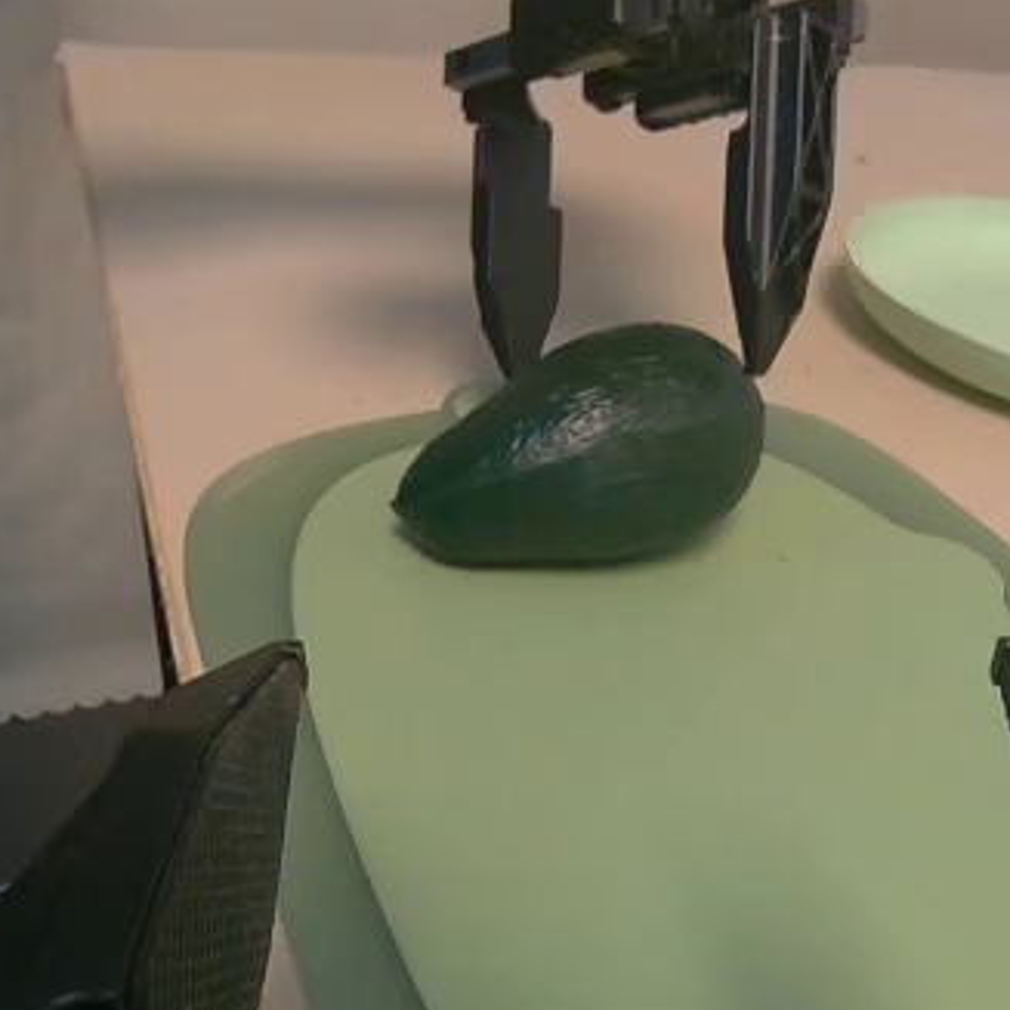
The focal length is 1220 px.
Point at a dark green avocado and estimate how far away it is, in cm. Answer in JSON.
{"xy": [606, 455], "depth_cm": 29.5}
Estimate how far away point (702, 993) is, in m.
0.210
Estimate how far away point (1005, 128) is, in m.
0.706
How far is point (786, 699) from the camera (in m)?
0.276
